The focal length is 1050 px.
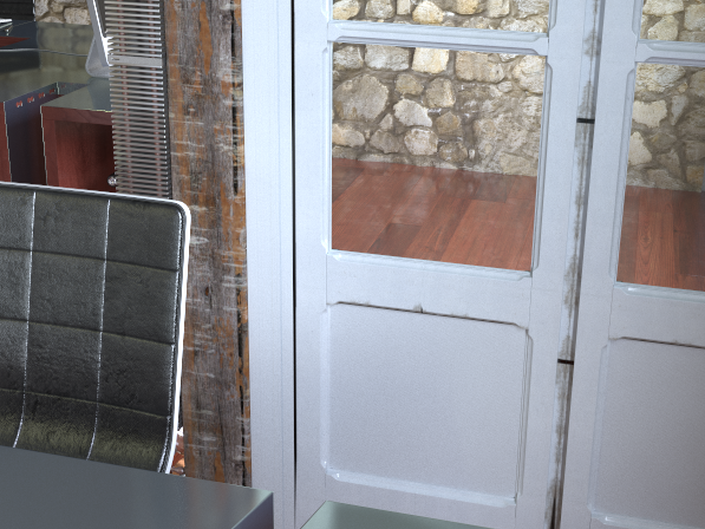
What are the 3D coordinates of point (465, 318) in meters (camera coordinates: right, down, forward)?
(0.22, 0.10, 2.02)

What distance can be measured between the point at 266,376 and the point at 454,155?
0.63 metres

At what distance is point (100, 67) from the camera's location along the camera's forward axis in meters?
3.52

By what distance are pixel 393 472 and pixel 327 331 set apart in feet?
1.11

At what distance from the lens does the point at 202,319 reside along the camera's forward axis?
7.12 ft

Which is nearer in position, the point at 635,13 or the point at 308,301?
the point at 635,13

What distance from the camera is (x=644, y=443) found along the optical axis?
6.65 feet

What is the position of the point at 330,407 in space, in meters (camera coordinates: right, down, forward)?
(-0.05, 0.29, 2.19)

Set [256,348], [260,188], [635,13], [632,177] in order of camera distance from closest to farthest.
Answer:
[635,13]
[632,177]
[260,188]
[256,348]

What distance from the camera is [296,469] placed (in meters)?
2.25

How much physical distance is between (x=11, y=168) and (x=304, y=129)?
61.7 inches

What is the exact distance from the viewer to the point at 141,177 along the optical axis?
209cm

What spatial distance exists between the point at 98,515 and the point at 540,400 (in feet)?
3.10

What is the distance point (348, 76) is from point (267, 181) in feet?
0.88

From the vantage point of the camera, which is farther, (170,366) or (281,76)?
(281,76)

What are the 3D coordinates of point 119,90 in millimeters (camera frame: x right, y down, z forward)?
(-449, -337, 2017)

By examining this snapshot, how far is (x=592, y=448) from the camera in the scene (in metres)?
2.04

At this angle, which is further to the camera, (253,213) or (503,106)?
(253,213)

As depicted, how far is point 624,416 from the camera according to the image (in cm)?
202

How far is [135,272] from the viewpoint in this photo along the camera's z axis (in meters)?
1.78

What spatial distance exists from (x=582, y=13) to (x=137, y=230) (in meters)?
0.84

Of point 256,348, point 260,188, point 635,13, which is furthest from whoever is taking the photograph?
point 256,348

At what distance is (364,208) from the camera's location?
6.57 feet
